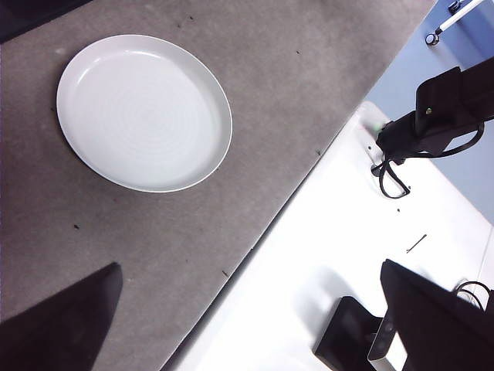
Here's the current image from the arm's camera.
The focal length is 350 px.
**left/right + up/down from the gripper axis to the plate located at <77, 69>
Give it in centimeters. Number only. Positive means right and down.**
(-18.4, -5.6)

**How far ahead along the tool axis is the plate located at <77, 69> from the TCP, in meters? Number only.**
0.282

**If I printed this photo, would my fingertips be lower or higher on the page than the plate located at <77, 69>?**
lower

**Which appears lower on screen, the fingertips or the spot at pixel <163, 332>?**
the spot at pixel <163, 332>

